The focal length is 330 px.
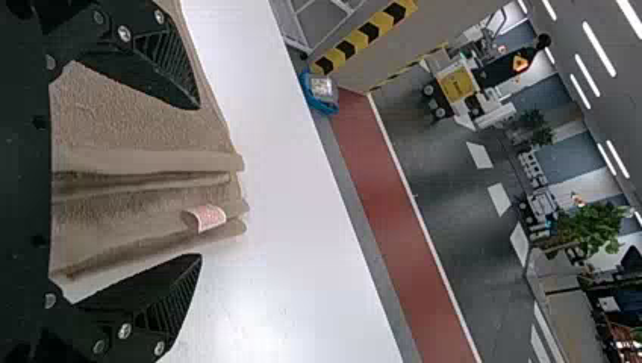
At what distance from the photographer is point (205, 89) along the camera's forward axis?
324mm

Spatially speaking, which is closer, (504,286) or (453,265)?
(453,265)

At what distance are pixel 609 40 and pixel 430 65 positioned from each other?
9.911ft

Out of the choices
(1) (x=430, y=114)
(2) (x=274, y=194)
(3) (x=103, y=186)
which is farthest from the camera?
(1) (x=430, y=114)

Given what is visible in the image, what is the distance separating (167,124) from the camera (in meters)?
0.28

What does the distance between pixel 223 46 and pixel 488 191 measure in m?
6.31

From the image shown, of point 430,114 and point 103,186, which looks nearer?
point 103,186

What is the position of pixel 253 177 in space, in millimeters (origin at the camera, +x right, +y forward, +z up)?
(-74, 339, 2)

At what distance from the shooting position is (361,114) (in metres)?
2.96

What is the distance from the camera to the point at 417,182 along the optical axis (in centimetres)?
338.4

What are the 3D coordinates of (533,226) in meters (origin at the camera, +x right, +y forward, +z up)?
(4.964, 7.795, -1.100)

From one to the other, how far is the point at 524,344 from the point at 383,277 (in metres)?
2.91

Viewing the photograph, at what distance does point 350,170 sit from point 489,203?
4090mm

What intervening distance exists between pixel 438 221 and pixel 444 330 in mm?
1149

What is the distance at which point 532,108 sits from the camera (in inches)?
429.44

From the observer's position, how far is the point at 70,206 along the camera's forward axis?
20.3cm

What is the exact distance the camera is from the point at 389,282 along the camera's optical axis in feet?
7.29

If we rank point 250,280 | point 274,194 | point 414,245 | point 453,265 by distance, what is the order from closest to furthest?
point 250,280 → point 274,194 → point 414,245 → point 453,265

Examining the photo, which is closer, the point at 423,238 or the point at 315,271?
the point at 315,271

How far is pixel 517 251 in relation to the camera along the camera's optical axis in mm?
5684

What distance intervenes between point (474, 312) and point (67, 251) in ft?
11.68

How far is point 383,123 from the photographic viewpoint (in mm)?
3349

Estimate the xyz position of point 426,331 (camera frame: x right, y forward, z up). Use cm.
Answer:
(71.4, 232.8, -108.3)
